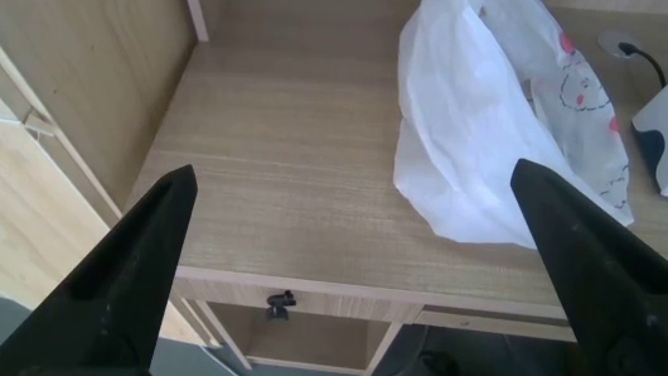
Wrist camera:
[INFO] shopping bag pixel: x=478, y=111
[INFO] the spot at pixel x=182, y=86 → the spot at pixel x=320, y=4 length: 24.5 cm
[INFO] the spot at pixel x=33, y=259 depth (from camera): 59.9 cm
